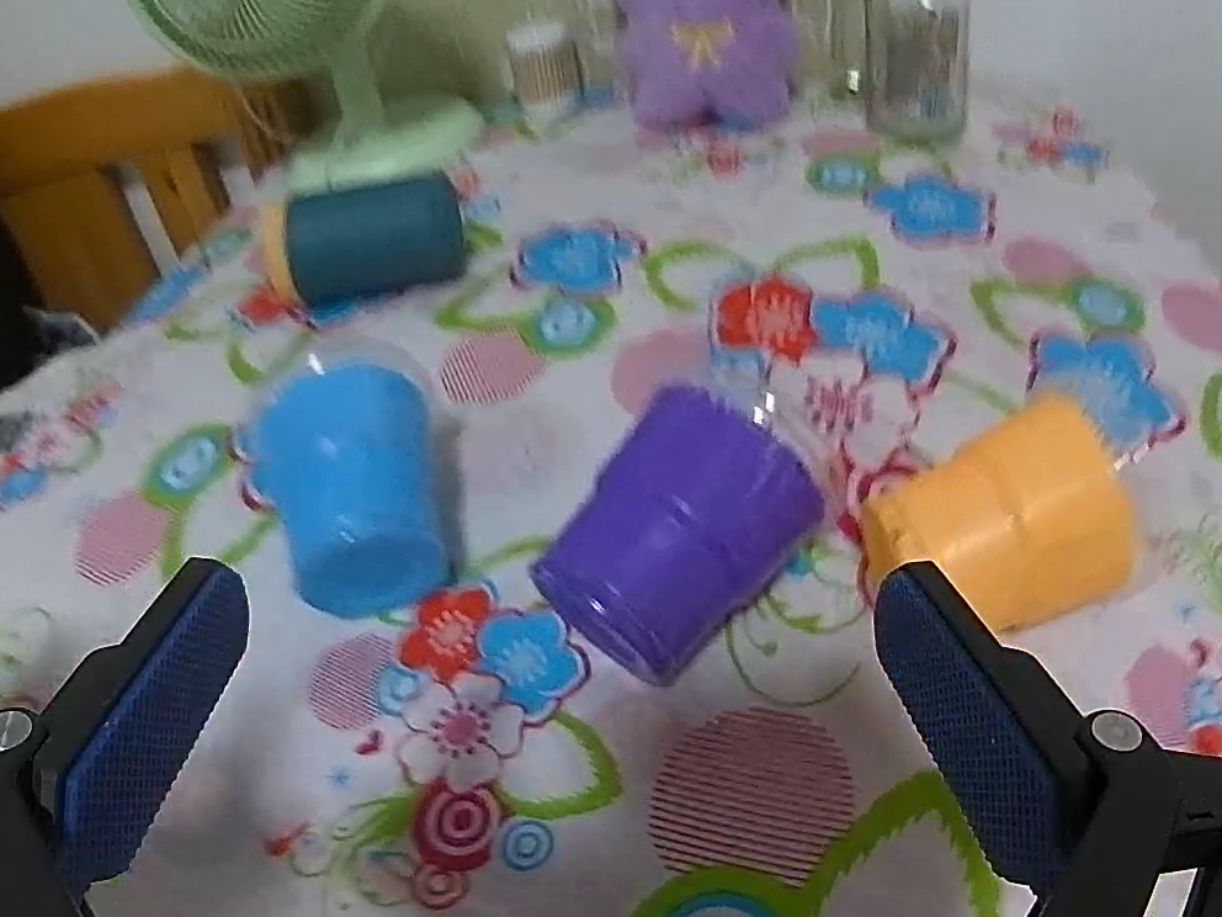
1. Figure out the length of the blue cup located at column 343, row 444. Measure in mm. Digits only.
89
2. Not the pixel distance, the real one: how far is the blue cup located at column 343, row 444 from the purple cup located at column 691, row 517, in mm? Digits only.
118
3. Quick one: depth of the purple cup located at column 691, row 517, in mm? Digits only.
201
